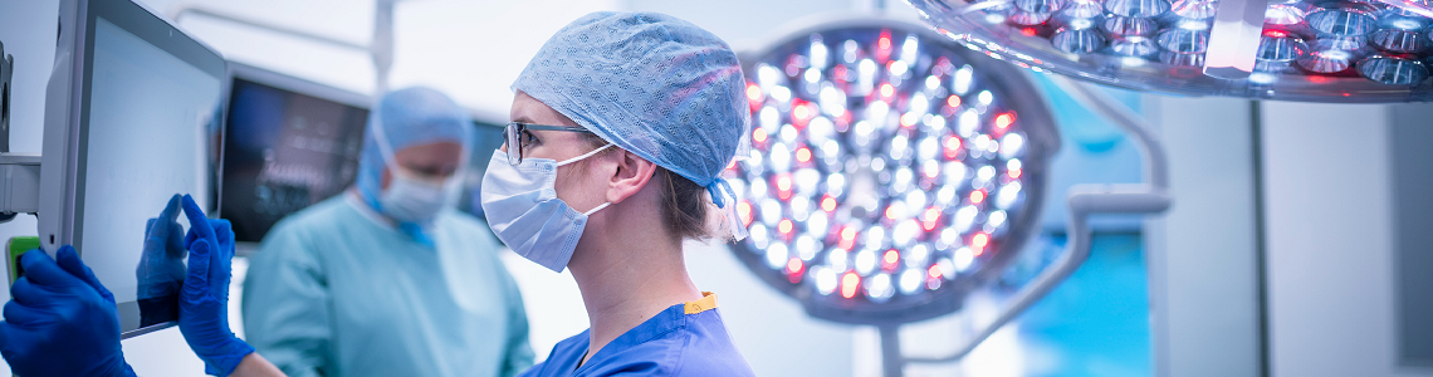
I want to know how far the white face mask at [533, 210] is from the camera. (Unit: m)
The white face mask at [533, 210] sits about 0.885 m away.
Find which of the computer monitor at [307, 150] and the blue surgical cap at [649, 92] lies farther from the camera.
The computer monitor.
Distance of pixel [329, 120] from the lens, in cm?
Roughly 190.2 cm from the viewpoint.
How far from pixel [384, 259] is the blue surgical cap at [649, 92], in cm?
Roughly 95.6 cm in a straight line.
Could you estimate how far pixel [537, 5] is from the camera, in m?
That's 2.305 m.
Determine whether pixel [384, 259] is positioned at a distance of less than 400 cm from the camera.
yes
